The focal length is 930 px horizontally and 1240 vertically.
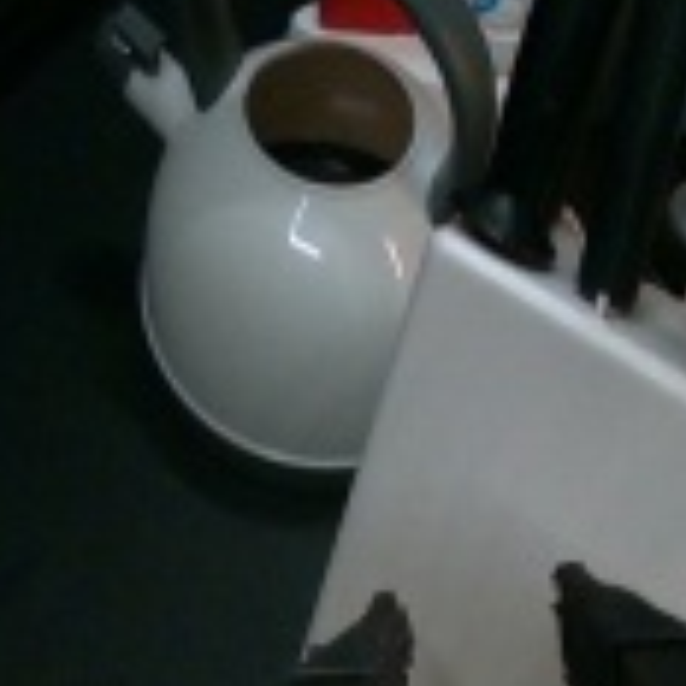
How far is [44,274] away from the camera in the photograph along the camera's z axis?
0.35 meters

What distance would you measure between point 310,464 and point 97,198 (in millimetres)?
129

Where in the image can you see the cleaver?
[570,428]

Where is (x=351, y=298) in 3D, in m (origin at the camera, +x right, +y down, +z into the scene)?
(0.003, -0.009, 0.282)

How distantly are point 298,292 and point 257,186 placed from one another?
1.09 inches

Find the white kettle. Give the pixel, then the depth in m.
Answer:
(304, 221), 0.285 m

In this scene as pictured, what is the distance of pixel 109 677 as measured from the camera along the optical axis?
27.7cm

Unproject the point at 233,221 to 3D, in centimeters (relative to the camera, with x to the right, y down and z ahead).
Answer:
(-3.2, -2.7, 29.1)

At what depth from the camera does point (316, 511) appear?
30.9 centimetres

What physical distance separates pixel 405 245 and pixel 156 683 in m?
0.12

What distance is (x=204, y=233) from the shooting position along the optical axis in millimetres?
296

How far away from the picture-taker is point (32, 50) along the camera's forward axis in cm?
41.1

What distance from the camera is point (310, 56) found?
327 mm

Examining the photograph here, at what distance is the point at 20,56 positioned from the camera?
0.41 m

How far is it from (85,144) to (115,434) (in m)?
0.11

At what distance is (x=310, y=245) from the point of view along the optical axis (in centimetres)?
28.4
